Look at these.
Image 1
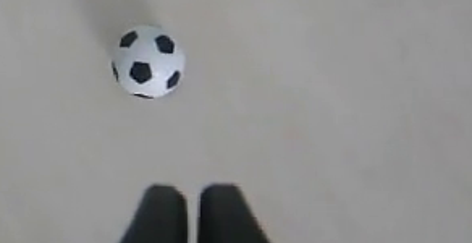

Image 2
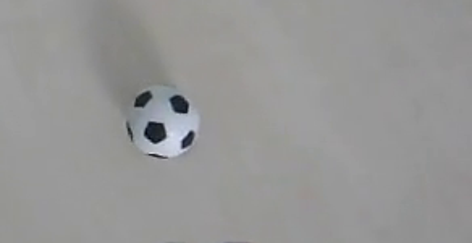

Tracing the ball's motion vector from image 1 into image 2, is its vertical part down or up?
Down
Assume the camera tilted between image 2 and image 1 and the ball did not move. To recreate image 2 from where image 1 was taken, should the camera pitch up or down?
Up
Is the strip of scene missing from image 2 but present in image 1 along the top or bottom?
Bottom
